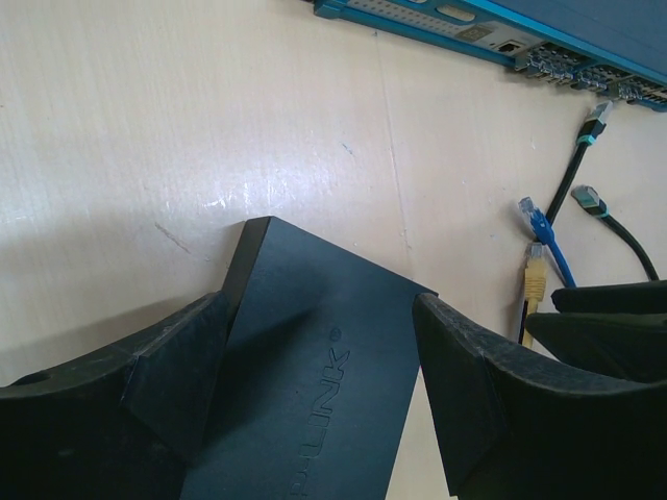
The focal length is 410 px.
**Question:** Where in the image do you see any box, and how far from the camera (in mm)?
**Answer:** (313, 386), 158 millimeters

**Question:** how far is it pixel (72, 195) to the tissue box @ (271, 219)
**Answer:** No tissue box in view, so I can't say.

